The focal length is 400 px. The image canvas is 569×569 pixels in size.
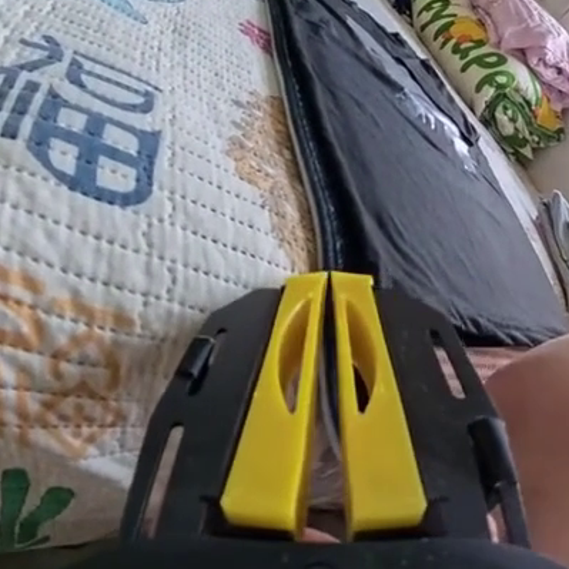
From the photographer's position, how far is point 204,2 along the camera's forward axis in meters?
0.323

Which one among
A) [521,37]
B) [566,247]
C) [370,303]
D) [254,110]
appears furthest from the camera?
[521,37]

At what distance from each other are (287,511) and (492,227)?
0.527 m

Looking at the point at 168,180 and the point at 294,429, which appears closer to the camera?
the point at 294,429

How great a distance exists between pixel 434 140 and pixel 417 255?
314 mm

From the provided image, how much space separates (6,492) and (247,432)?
17.6cm

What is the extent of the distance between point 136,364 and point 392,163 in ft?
0.968

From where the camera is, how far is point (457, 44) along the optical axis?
1560 mm

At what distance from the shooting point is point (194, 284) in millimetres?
167

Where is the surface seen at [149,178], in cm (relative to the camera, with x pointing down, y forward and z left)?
(-4.6, 16.8, 6.0)

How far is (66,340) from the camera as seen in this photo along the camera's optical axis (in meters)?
0.135

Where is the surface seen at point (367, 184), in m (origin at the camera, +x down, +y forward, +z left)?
(-0.076, 0.293, -0.062)

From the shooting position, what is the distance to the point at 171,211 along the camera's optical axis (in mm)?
169

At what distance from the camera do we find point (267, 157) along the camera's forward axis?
249 millimetres

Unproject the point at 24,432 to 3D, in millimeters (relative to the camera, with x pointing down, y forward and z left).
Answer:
(58, 135, 103)

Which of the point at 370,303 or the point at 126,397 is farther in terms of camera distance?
the point at 126,397

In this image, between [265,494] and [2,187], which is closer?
[265,494]

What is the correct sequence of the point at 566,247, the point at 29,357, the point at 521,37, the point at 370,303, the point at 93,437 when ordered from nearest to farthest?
1. the point at 370,303
2. the point at 29,357
3. the point at 93,437
4. the point at 566,247
5. the point at 521,37

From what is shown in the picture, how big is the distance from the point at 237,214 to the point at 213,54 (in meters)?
0.170

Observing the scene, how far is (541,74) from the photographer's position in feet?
4.761

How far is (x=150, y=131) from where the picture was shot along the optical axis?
182 mm

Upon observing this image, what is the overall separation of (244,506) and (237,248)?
135 mm

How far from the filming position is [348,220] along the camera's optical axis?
0.814ft
